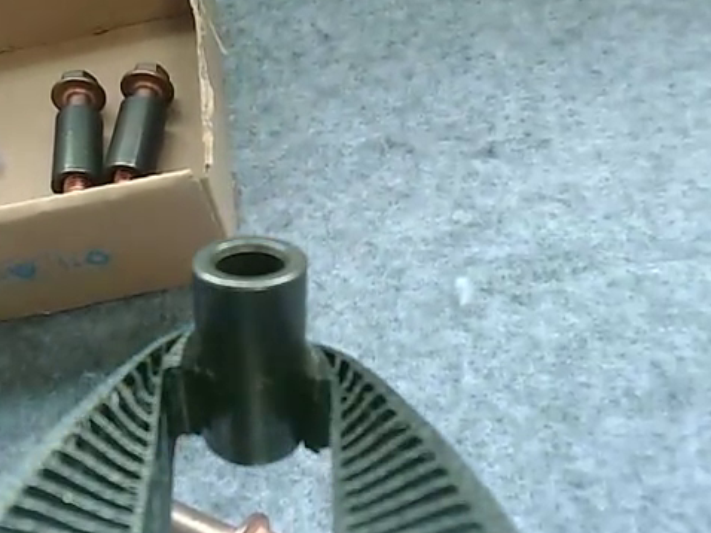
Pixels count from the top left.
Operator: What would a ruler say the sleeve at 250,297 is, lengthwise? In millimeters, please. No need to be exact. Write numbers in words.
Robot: Thirty-seven millimetres
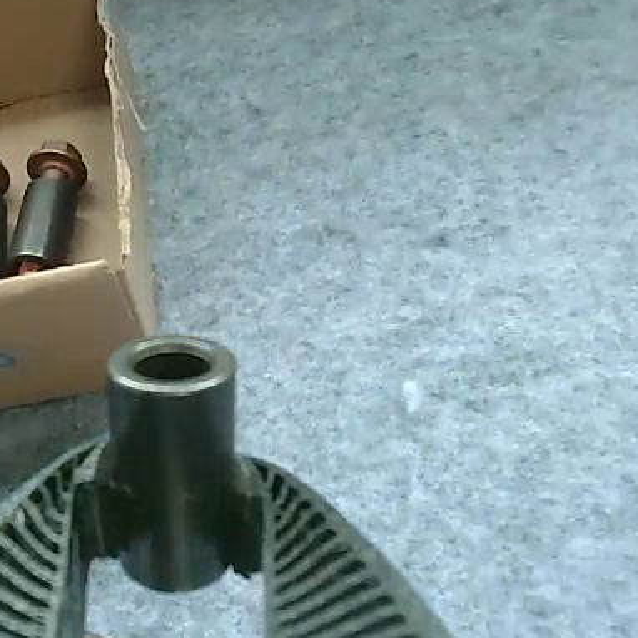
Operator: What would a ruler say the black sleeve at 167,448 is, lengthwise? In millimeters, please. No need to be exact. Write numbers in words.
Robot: Thirty-seven millimetres
